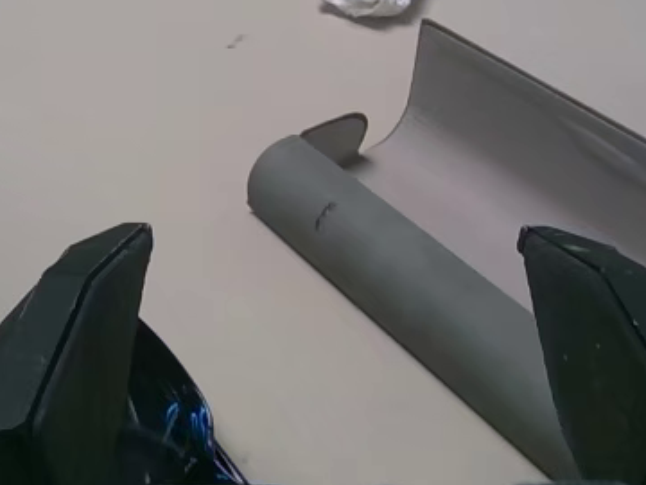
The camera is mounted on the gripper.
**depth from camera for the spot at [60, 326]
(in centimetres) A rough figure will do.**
about 9 centimetres

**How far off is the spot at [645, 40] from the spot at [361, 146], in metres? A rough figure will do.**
about 0.20 metres

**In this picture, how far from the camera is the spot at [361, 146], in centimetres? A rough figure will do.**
about 29 centimetres

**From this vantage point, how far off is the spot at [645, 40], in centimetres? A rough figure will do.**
about 39 centimetres

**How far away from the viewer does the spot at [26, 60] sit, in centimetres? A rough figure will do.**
about 30 centimetres

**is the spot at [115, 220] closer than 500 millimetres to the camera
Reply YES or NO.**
YES

